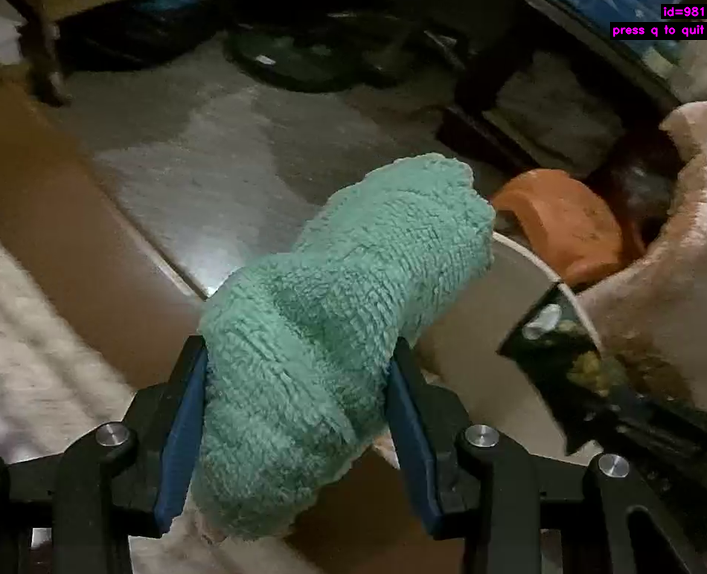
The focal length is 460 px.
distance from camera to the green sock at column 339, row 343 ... 10.4 centimeters
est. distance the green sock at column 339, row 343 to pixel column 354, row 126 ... 96.6 centimeters
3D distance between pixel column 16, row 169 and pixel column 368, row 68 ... 102.9 centimeters
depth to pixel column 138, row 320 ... 18.8 centimeters
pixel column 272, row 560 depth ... 13.5 centimeters
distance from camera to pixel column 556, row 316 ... 22.2 centimeters
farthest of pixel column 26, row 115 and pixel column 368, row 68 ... pixel column 368, row 68
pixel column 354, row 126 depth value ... 99.4 centimeters
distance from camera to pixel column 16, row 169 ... 20.5 centimeters
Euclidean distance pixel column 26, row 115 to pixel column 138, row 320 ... 17.3 centimeters
